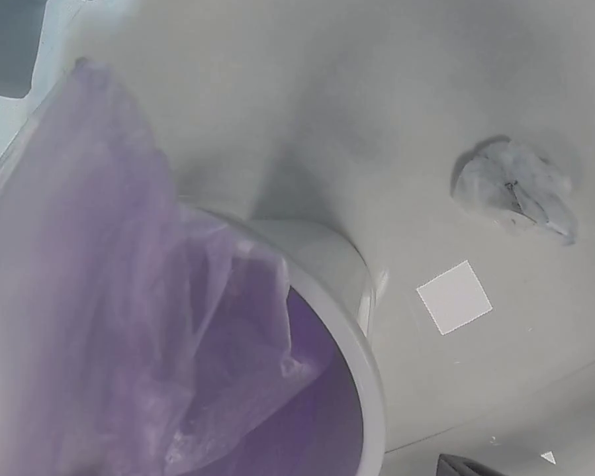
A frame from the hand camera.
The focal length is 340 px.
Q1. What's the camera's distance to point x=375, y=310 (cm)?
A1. 37.2 cm

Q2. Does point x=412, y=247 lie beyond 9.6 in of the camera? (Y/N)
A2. Y

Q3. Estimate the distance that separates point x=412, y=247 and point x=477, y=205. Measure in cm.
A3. 7.9 cm

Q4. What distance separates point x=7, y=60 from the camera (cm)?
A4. 38.7 cm

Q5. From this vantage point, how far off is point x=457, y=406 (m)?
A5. 0.353 m

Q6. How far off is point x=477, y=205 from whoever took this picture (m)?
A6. 0.317 m

